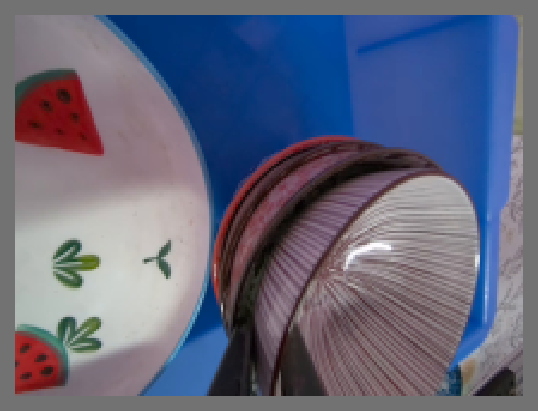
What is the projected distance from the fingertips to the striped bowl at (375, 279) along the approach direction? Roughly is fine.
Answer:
about 0.04 m
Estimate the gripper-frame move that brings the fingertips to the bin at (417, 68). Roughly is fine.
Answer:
right by 0.09 m, up by 0.07 m and forward by 0.10 m
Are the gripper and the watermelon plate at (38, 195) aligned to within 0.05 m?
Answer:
no
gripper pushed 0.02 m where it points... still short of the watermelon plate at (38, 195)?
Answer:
yes
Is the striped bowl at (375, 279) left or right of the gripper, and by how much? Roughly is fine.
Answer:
right by 0.06 m
